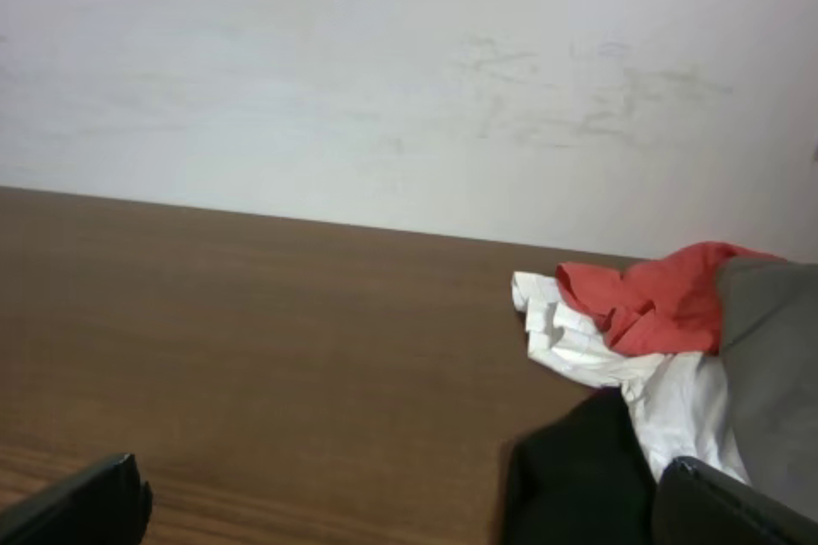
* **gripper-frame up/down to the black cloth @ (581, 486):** 14.7 centimeters down
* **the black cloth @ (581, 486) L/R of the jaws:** right
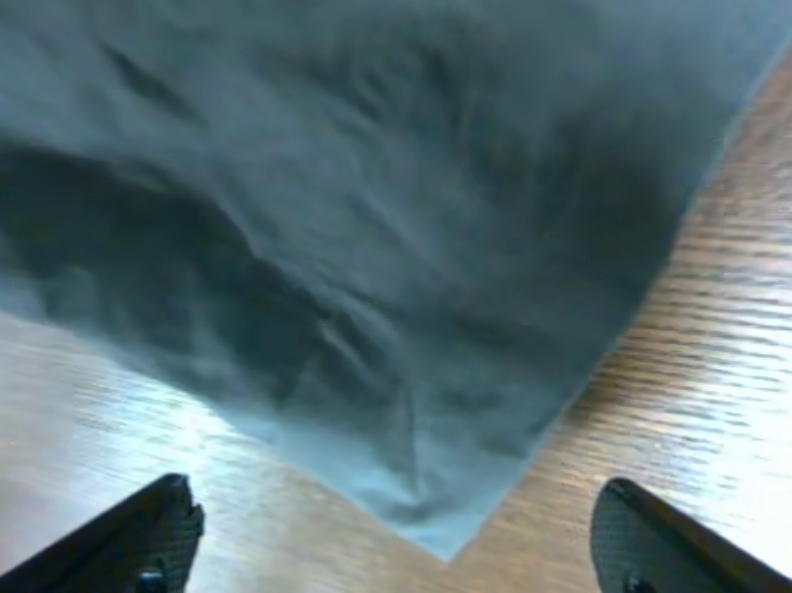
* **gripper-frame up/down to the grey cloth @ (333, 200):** 4.5 centimeters up
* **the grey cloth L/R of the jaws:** left
